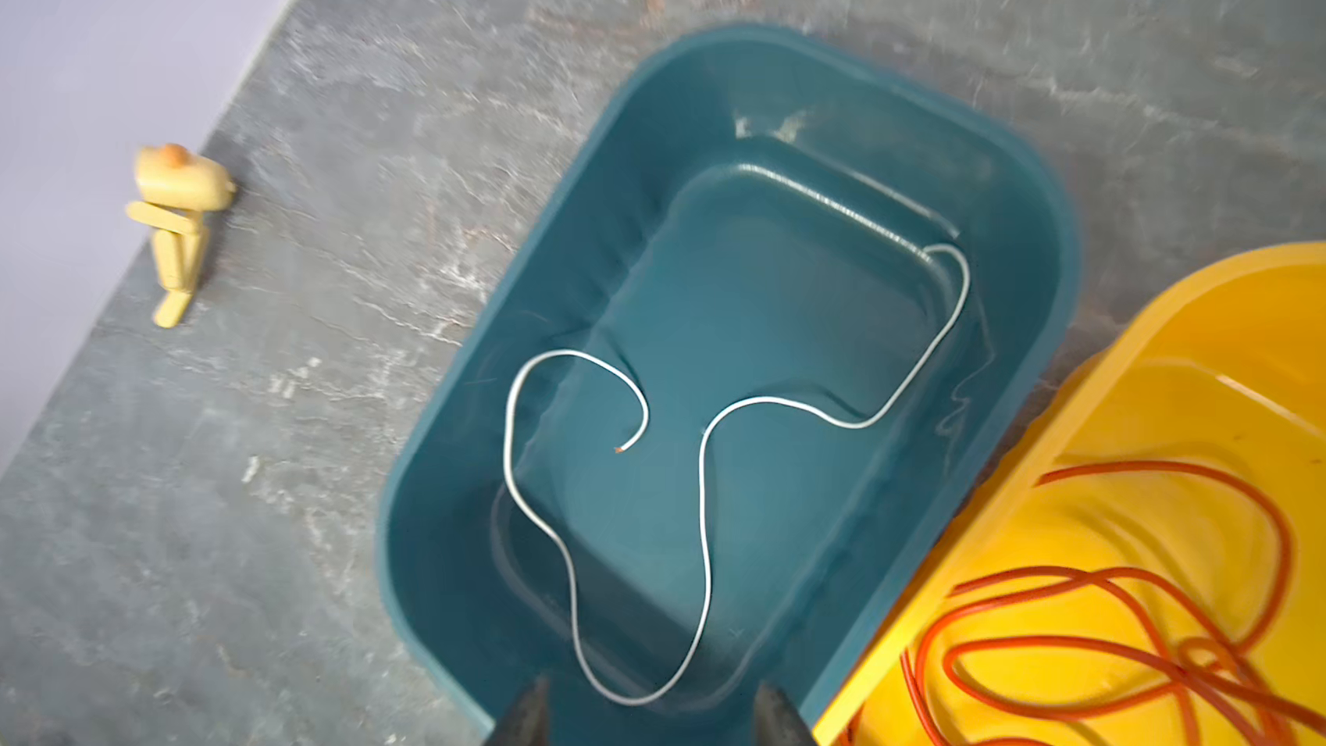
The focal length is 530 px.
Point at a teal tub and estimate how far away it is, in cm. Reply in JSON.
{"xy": [435, 551], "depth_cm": 21.5}
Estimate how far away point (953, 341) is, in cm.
20.6
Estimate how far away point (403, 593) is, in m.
0.20
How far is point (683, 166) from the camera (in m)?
0.23
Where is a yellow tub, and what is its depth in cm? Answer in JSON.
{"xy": [1188, 355], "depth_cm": 18.7}
